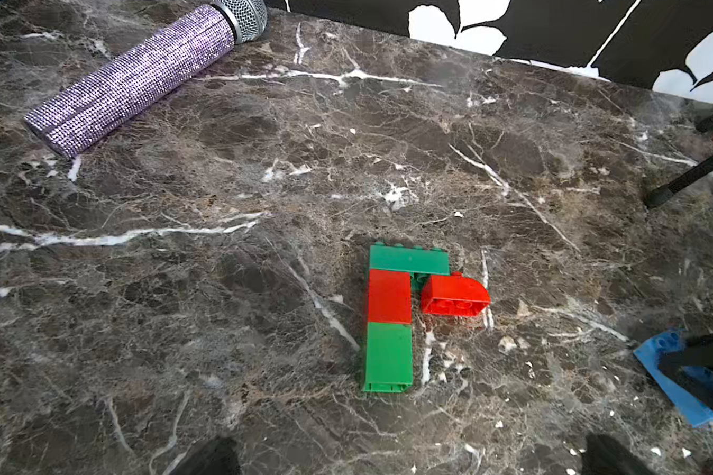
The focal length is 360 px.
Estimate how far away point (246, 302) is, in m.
0.266
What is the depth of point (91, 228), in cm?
26.7
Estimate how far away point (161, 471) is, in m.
0.211
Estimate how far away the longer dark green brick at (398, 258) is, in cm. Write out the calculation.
Actual size ≈ 6.3 cm
Edges: (369, 256), (448, 264)
Size in the image = √((448 − 369)² + (264 − 256)²) = 79 px
Depth = focal length × actual size / size in the image = 360 × 6.3 / 79 = 28.7 cm
